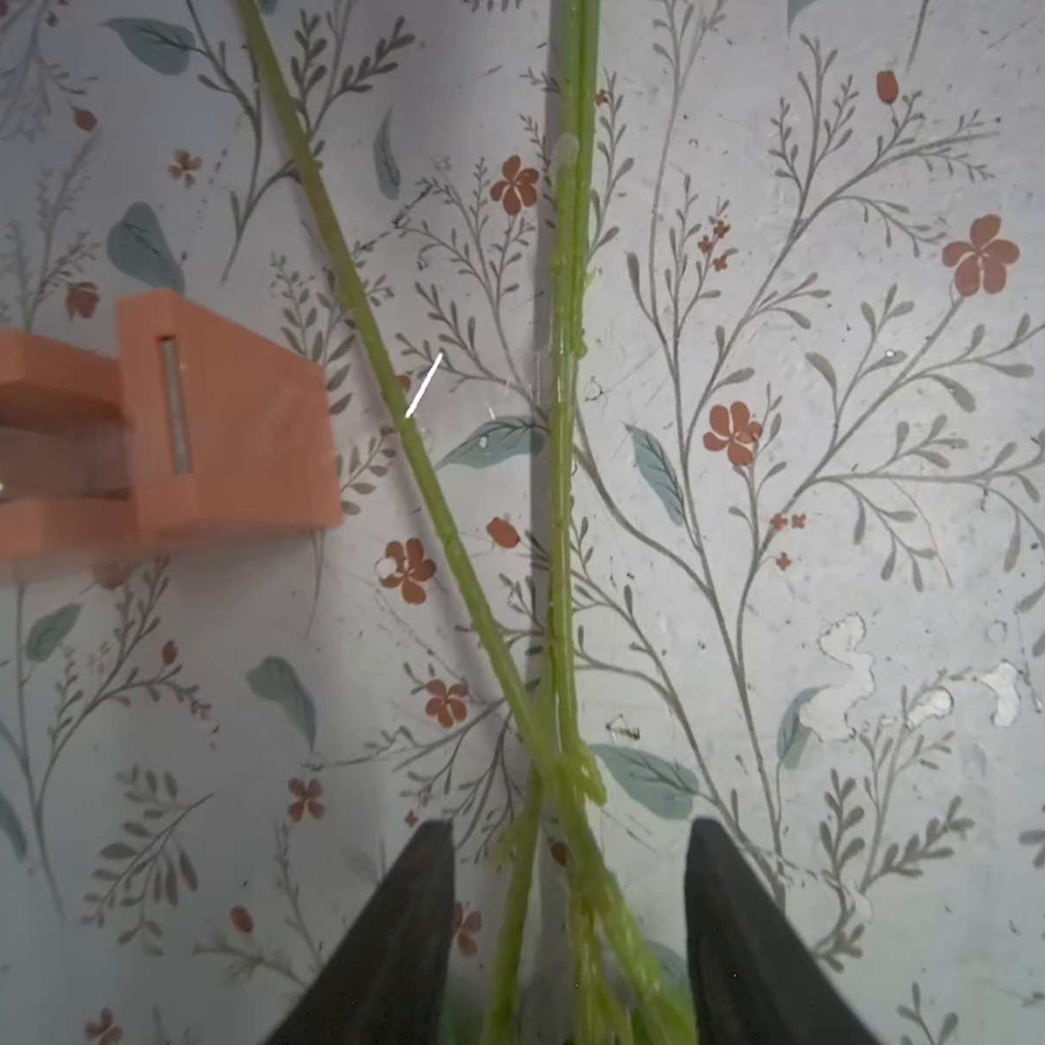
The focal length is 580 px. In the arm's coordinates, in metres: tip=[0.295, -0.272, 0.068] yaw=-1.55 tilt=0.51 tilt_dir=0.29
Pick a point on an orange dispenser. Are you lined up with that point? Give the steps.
Orange dispenser: pixel (209, 404)
Going straight down, the gripper lands at: (619, 723)
Error right in the image: about -0.083 m
Error up in the image: about 0.074 m
Image right, in the arm's axes = (cos(yaw), sin(yaw)) = (cos(-1.55), sin(-1.55)) = (0.021, -1.000)
Image up, in the arm's axes = (-sin(yaw), cos(yaw)) = (1.000, 0.021)
Move = error right * image right + error up * image up = -0.083 * (0.021, -1.000) + 0.074 * (1.000, 0.021) = (0.072, 0.085) m
Goal = tip + move = (0.295, -0.272) + (0.072, 0.085) = (0.367, -0.187) m
Distance to move = sqrt(0.072^2 + 0.085^2) = 0.111 m
Lined up (within 0.02 m)? 0.111 >= 0.02, so no
